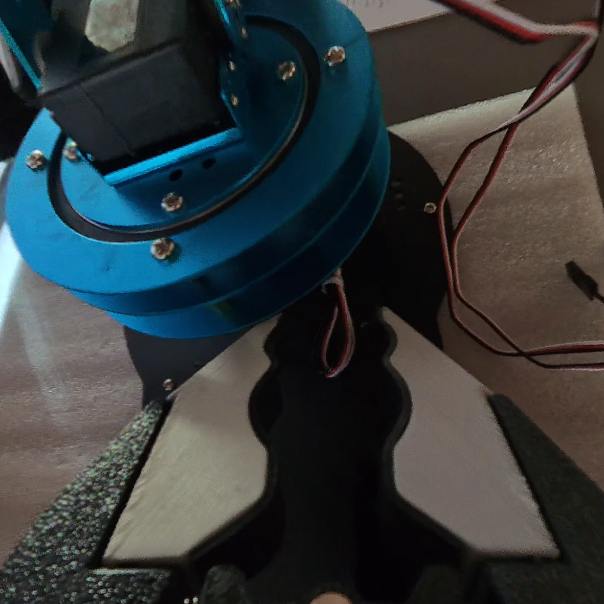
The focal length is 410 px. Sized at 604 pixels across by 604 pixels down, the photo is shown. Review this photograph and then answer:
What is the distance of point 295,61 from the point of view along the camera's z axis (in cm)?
13.0

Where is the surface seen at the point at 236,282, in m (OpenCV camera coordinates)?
(-0.017, -0.004, 0.111)

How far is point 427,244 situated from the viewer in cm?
16.9

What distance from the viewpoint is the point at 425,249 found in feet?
0.551

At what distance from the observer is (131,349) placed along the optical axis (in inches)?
7.85

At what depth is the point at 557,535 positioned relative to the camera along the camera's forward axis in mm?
57

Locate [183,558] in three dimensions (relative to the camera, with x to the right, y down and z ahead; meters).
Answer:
(-0.018, 0.039, 0.059)

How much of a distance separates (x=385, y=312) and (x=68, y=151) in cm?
11.0

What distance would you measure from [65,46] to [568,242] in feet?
0.556

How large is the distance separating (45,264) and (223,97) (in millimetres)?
65

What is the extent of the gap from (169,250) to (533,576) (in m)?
0.100

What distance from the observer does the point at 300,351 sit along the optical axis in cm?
16.6

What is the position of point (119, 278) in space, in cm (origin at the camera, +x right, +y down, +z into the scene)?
(-4.6, -0.5, 11.0)

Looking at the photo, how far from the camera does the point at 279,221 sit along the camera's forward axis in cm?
10.4

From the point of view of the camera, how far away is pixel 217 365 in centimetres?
10.5

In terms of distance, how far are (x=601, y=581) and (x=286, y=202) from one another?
0.096 m

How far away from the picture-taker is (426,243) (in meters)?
0.169
